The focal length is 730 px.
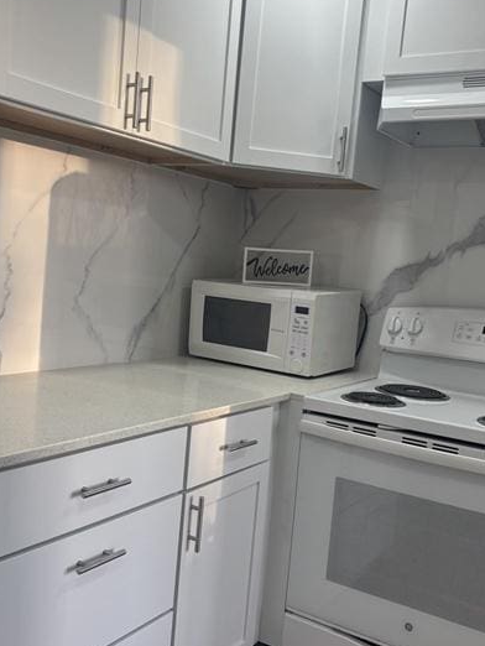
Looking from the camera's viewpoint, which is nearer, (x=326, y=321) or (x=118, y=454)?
(x=118, y=454)

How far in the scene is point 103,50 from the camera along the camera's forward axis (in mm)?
1717

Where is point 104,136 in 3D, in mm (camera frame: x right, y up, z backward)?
(-367, 494, -1931)

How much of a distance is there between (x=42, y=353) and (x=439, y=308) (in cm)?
125

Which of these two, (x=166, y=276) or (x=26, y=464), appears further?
(x=166, y=276)

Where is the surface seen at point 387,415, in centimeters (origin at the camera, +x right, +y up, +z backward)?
(37, -24, -186)

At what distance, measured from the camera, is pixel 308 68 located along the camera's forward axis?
2251 millimetres

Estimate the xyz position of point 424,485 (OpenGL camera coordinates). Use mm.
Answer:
(455, -406, -1809)

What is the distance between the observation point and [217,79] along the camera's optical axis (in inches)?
83.4

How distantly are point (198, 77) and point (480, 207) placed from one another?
99cm

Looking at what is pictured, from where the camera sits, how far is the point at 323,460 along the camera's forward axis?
1.97 m

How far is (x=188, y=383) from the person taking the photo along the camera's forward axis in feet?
6.82

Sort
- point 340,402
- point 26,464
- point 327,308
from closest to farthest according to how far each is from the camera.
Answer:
1. point 26,464
2. point 340,402
3. point 327,308

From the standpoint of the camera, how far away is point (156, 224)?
2.43 metres

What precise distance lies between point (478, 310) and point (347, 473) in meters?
0.74

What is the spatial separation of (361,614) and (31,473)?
41.2 inches

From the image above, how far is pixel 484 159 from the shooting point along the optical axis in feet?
7.66

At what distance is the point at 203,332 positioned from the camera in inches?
98.5

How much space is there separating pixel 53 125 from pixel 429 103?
3.44ft

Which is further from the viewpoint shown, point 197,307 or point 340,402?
point 197,307

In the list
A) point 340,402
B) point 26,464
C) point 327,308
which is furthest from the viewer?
point 327,308

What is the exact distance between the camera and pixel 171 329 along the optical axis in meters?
2.55

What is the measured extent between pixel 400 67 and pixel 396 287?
73 centimetres
